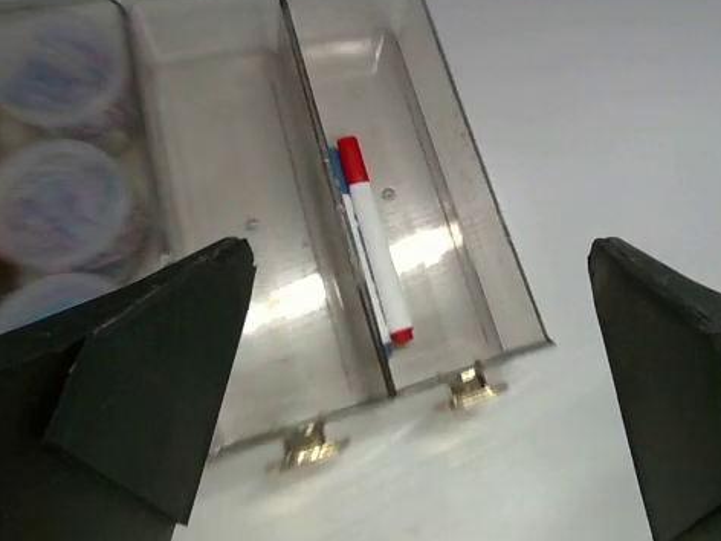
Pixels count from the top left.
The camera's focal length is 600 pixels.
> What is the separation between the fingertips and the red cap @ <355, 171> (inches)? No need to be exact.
Roughly 8in
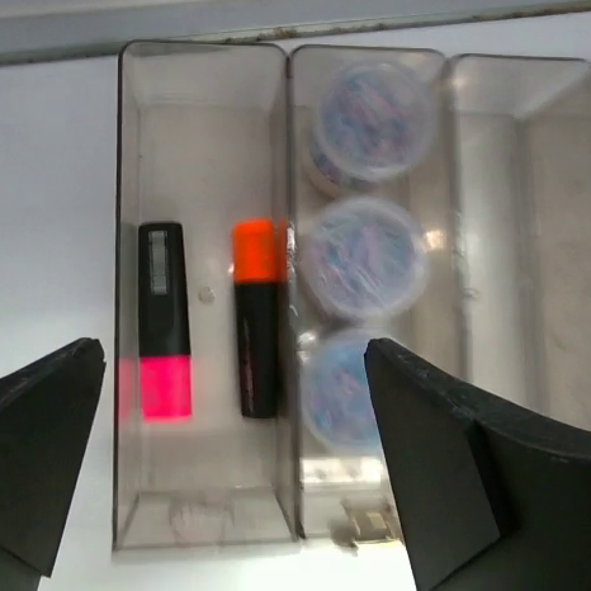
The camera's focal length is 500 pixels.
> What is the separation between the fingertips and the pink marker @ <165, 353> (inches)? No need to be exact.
Roughly 4in
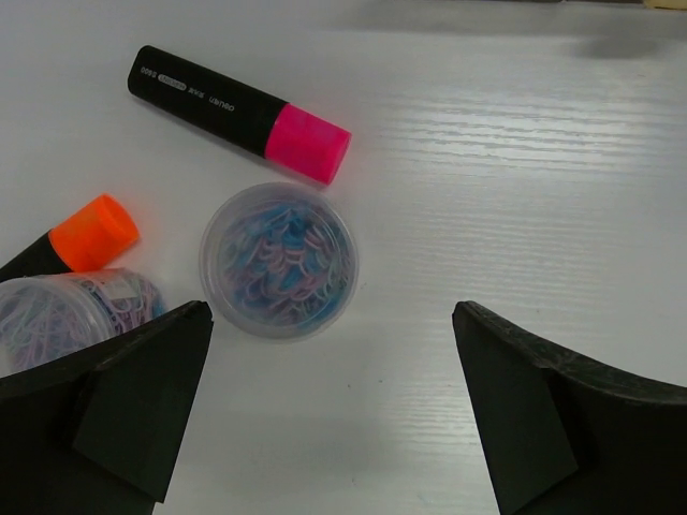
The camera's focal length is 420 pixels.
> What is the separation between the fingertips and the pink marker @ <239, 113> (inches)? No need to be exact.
Roughly 4in
